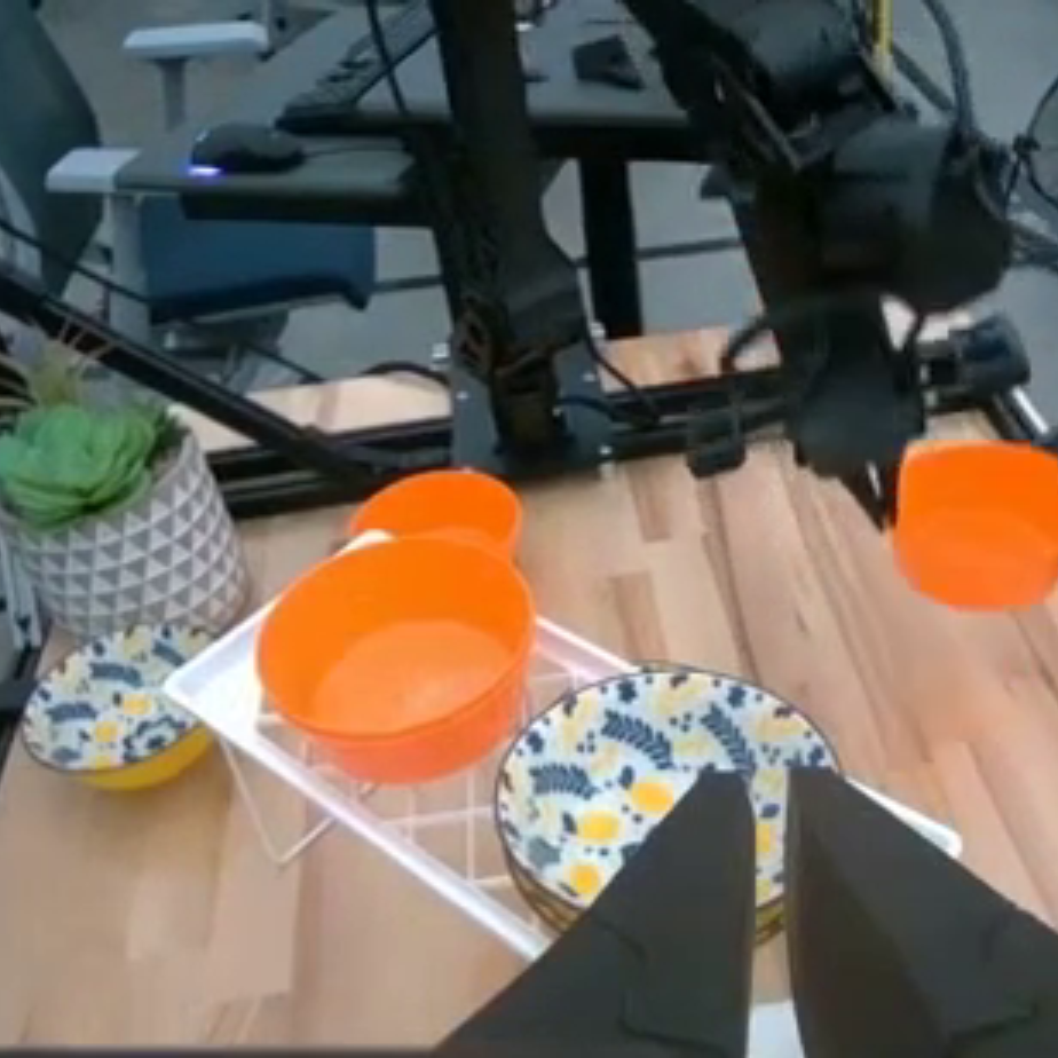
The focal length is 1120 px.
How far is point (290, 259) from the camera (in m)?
1.749
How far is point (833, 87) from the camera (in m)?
0.501
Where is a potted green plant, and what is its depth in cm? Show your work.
Pixel: (104, 499)
Opposite edges: (41, 359), (155, 620)
Size in pixels = sqrt((155 - 41)**2 + (620 - 359)**2) = 285 px
Actual size ~ 17.8 cm
Distance = focal length * actual size / size in pixels = 1120 * 17.8 / 285 = 70.0 cm
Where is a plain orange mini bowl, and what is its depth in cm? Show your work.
Pixel: (441, 503)
Opposite edges: (373, 497), (520, 519)
Size in pixels = sqrt((520 - 373)**2 + (519 - 497)**2) = 149 px
Actual size ~ 10.8 cm
Distance = focal length * actual size / size in pixels = 1120 * 10.8 / 149 = 81.2 cm
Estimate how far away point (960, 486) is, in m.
0.632
